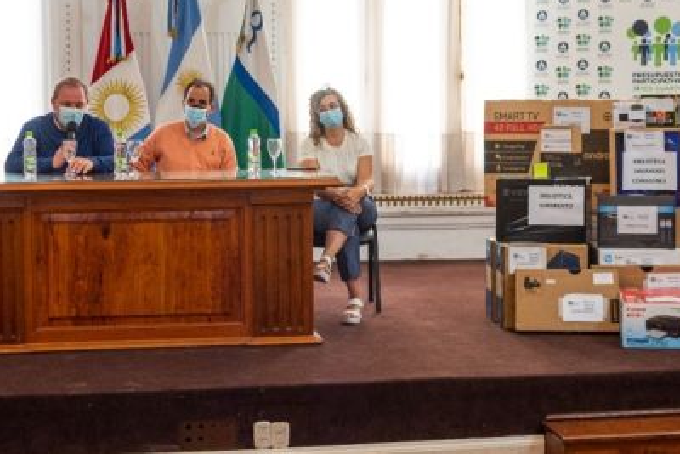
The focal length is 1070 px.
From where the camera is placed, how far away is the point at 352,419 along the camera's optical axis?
3.95 meters

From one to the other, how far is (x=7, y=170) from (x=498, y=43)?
3876 mm

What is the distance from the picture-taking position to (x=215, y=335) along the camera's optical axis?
181 inches

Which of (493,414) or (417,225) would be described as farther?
(417,225)

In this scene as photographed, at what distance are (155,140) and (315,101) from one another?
87 cm

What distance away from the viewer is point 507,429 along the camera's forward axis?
4.03 m

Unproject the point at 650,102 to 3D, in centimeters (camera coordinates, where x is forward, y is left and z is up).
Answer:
(510, -148, 59)

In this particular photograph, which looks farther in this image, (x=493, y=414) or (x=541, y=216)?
(x=541, y=216)

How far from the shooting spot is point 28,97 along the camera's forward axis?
7.30 metres

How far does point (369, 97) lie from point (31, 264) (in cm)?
361

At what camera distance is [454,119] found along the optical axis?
7601 mm

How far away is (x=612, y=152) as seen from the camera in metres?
4.96

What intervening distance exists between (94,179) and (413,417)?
169 centimetres

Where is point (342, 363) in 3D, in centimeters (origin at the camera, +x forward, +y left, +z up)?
(426, -1, -53)

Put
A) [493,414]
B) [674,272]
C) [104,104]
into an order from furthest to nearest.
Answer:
1. [104,104]
2. [674,272]
3. [493,414]

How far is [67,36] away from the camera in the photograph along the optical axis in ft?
23.6

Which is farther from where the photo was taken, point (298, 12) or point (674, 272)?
point (298, 12)

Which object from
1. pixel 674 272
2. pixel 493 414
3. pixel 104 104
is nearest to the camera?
pixel 493 414

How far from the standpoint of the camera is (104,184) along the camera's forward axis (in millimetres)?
4391

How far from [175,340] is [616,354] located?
5.97 ft

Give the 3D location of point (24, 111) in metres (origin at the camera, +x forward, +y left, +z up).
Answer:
(7.31, 2.17, 0.80)

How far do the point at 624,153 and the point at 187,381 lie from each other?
7.55ft

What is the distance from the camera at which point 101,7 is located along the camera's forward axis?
7.17 metres
